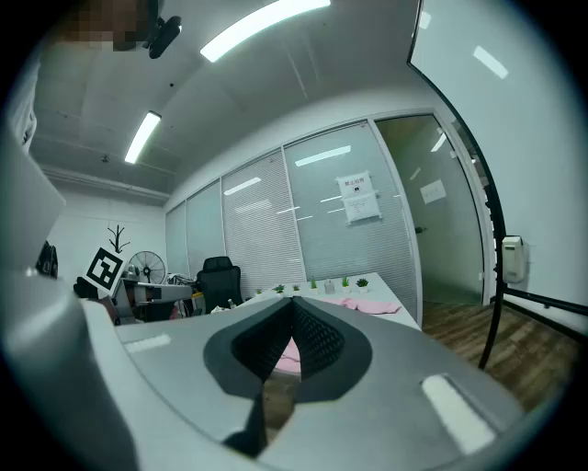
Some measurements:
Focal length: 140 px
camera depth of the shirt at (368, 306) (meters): 0.569
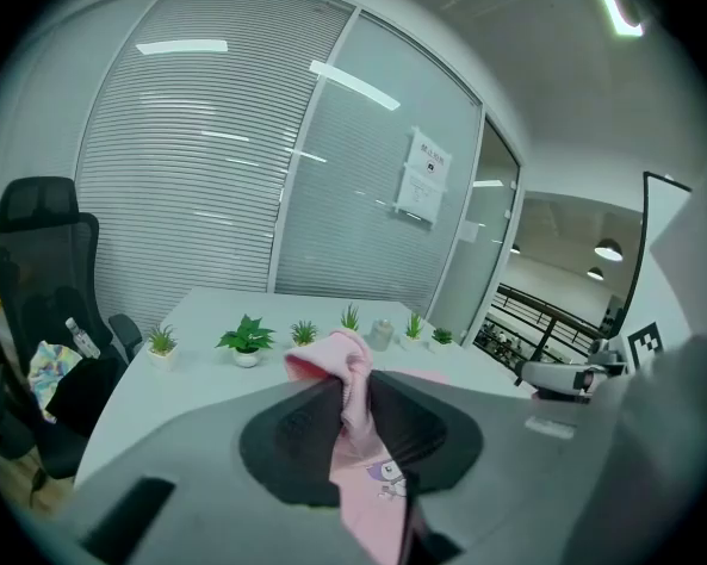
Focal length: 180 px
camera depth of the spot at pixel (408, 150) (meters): 0.811
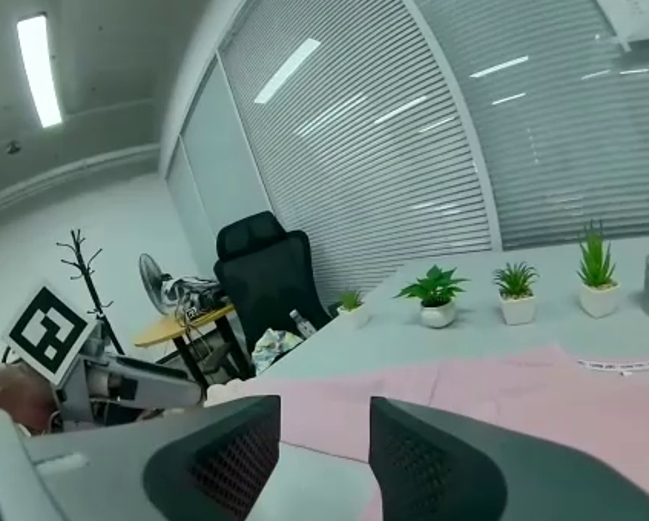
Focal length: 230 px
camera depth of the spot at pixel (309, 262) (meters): 1.182
